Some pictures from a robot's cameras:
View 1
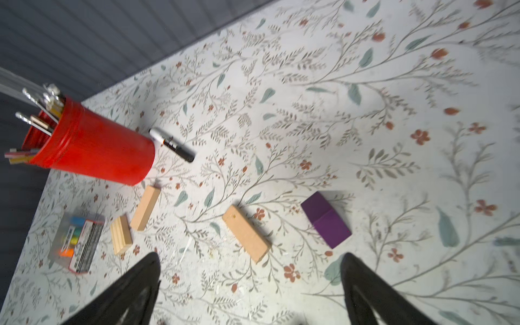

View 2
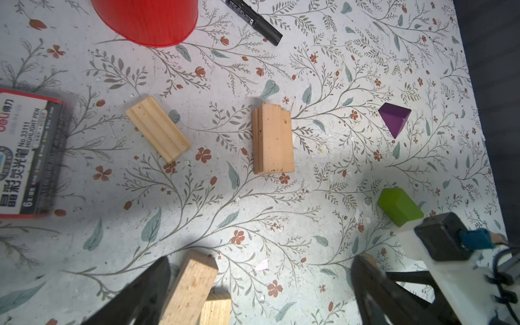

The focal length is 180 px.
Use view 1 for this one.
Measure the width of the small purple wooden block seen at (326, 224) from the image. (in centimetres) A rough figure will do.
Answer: 3 cm
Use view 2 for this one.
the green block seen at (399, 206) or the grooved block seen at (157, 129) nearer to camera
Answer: the grooved block
